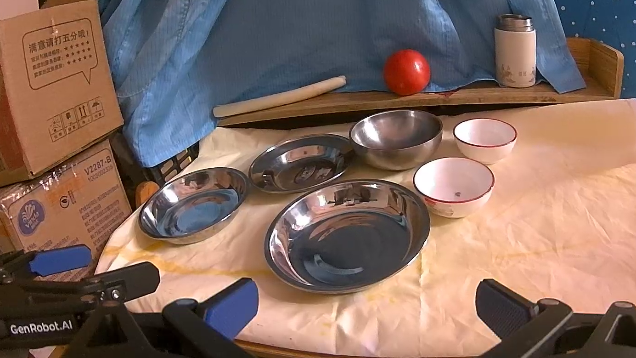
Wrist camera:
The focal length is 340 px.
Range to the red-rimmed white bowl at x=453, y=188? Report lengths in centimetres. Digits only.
40.2
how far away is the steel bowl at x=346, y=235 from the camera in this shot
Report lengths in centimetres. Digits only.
36.5
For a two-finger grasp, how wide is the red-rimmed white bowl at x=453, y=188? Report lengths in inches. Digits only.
3.5
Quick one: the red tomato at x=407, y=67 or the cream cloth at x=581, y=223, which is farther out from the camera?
red tomato
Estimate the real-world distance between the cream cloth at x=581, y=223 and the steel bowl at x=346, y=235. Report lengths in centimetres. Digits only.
26.2
